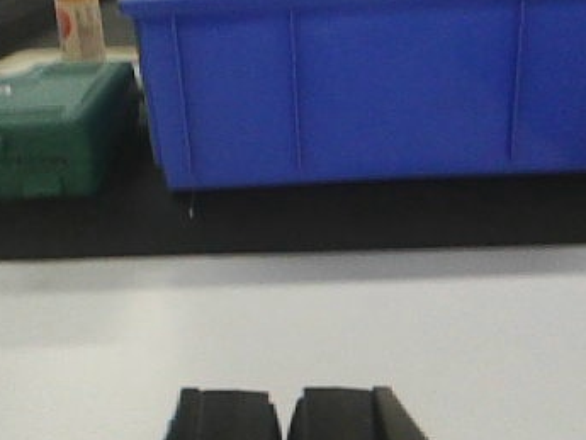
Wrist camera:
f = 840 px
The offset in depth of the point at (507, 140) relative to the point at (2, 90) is -12.1 cm.
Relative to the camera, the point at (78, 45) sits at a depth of 120.3 cm.
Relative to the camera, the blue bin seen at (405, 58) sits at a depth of 72.0 cm.
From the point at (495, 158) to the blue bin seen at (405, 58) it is 12.3 cm.
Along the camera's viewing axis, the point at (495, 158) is 75.2 cm out.
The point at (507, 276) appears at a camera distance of 67.4 cm.
